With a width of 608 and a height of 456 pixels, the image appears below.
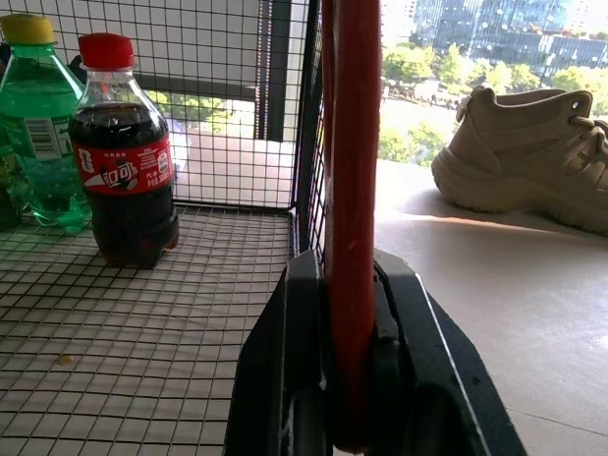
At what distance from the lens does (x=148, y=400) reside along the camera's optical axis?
0.19 meters

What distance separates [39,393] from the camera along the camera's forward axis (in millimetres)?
189

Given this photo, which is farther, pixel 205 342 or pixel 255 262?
pixel 255 262

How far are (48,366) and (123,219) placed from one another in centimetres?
9.6

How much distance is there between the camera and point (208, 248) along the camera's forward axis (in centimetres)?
31.8

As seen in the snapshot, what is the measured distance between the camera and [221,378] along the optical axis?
0.21 metres

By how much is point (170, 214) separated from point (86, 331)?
96mm

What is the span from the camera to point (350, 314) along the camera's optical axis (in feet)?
0.20

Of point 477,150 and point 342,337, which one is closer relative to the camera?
point 342,337

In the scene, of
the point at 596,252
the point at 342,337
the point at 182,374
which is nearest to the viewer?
the point at 342,337

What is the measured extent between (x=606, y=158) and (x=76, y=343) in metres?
0.47

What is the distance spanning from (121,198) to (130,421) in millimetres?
132

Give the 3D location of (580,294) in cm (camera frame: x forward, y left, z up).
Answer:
(31.5, -22.6, -5.4)

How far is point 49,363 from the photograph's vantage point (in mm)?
205

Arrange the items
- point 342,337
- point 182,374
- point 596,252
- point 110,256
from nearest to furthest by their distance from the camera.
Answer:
point 342,337, point 182,374, point 110,256, point 596,252

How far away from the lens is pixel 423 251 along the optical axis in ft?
1.17

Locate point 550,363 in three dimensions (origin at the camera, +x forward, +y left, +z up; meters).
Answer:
(0.248, -0.158, -0.087)

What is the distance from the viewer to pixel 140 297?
0.845 ft

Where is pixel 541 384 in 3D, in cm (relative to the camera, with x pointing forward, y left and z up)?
(23.0, -14.2, -9.4)

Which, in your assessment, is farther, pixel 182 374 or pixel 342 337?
pixel 182 374

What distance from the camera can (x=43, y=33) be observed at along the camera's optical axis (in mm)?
253

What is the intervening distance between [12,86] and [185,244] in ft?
0.53
